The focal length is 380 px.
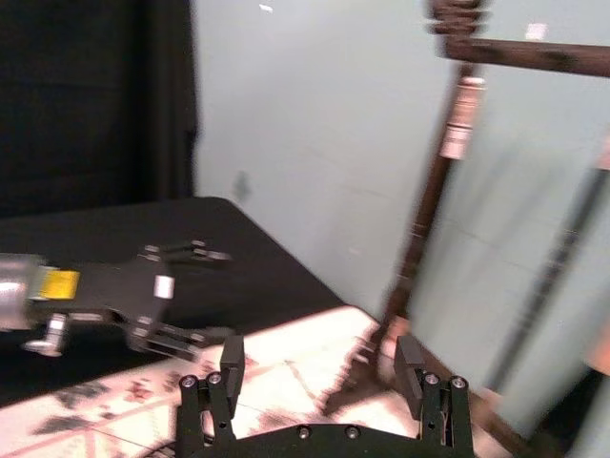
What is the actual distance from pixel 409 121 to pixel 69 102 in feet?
2.255

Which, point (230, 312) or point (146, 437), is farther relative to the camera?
point (230, 312)

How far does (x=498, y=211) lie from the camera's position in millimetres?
364

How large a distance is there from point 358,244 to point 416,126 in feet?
0.641

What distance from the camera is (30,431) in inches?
12.47

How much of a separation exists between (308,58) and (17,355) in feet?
1.813

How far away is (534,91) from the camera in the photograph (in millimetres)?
321

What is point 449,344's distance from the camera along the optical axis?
1.431 ft

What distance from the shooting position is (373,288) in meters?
0.541

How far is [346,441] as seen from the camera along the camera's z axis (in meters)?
0.101

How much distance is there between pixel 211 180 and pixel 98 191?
0.294 m

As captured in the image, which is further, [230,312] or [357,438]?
[230,312]

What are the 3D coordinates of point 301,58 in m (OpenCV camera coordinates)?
(-0.001, -0.282, 0.620)

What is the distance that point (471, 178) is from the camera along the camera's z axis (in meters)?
0.384

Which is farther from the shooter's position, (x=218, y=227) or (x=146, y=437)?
(x=218, y=227)

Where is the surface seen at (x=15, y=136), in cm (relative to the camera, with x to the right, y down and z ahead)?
(-55.7, -17.9, 72.2)

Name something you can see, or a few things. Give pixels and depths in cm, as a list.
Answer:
- brush rack (416,243): 34.9 cm

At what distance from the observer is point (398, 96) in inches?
17.83
